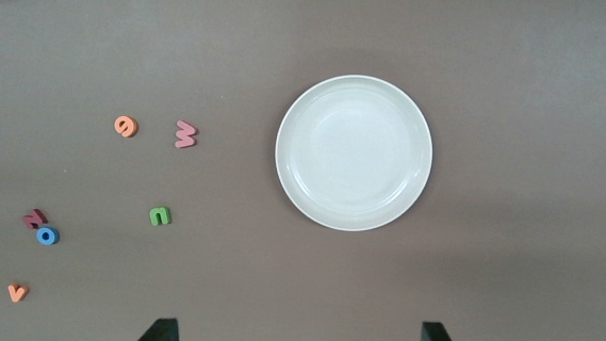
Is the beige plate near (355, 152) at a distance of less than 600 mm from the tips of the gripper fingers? Yep
